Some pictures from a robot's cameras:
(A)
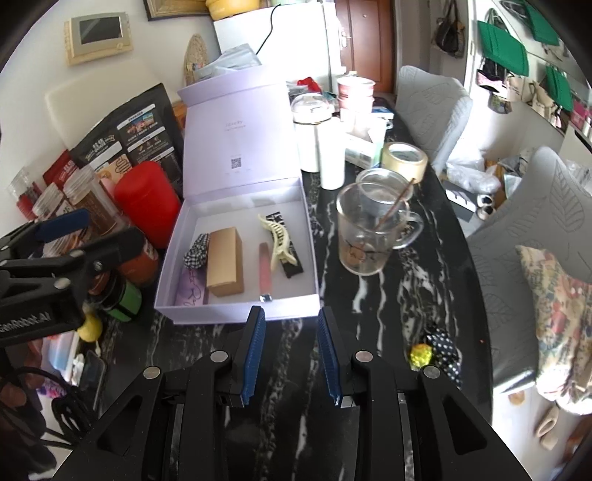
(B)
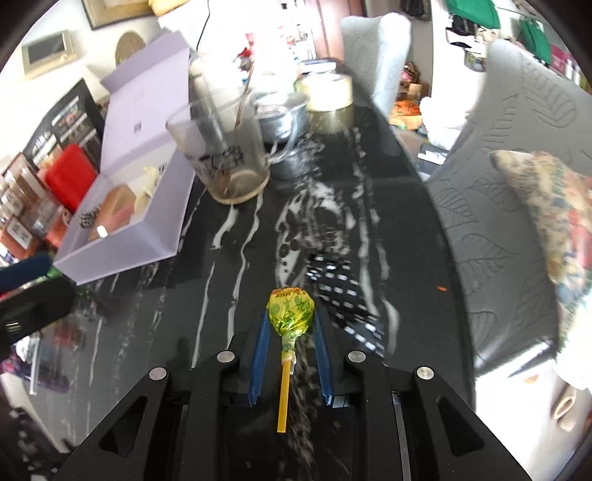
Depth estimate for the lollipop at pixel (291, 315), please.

0.111 metres.

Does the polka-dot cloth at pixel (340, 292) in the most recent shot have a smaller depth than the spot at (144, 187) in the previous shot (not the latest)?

Yep.

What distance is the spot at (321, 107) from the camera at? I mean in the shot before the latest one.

0.351 metres.

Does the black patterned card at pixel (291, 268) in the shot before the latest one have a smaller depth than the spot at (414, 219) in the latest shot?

Nope.

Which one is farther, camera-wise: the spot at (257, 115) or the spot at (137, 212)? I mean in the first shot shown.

The spot at (257, 115).

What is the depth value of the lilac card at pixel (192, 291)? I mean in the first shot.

0.317 metres.

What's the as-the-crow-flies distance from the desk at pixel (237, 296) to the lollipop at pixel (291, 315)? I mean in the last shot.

0.082 metres.

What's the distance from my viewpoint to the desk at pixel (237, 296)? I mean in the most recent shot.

0.181 metres.

